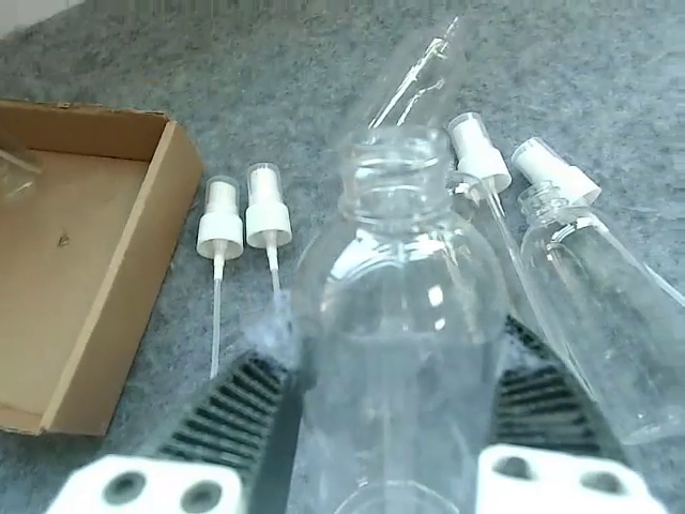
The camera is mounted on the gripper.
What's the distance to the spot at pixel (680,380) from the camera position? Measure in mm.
The spot at pixel (680,380) sits about 202mm away.
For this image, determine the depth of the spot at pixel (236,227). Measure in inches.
Its depth is about 9.5in.
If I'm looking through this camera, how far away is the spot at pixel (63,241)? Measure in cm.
Roughly 27.0cm from the viewpoint.
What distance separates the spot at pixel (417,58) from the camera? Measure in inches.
It's roughly 11.4in from the lens.
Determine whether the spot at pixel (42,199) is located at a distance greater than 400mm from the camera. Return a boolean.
false
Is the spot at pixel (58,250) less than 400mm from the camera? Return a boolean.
true
